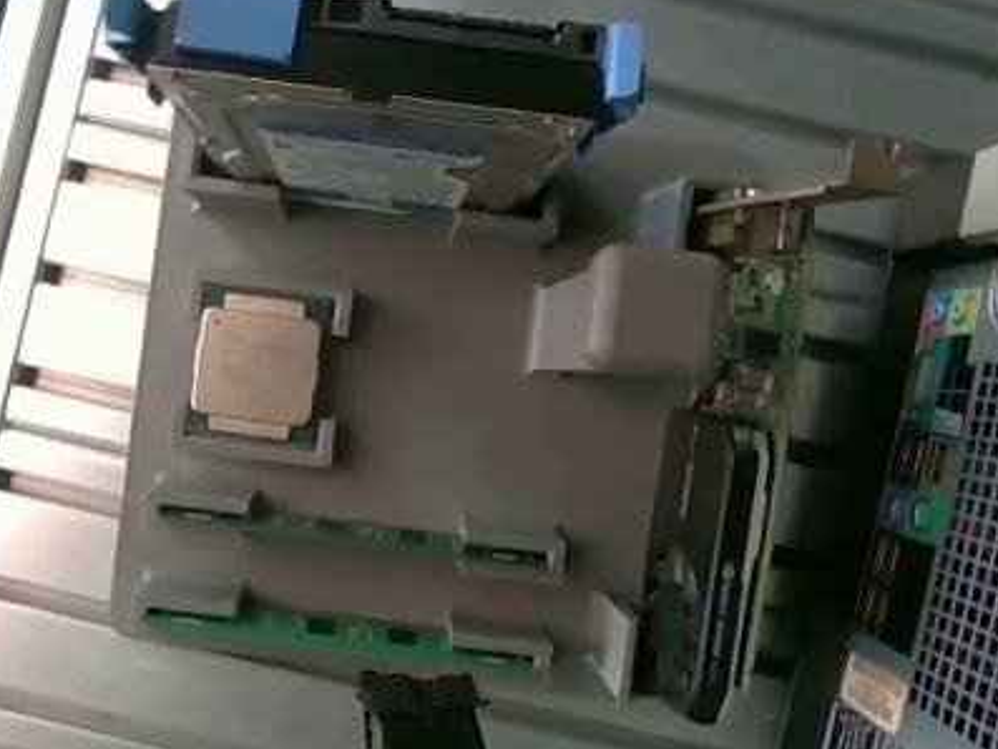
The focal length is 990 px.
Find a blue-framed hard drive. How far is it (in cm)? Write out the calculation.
Location: (335, 96)
Endpoints: (131, 59), (603, 132)
Size in the image = √((603 − 131)² + (132 − 59)²) = 478 px
Real size ≈ 10.9 cm
Depth = focal length × real size / size in the image = 990 × 10.9 / 478 = 22.6 cm
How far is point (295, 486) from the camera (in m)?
0.36
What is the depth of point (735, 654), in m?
0.29
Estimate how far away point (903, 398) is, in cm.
34.8
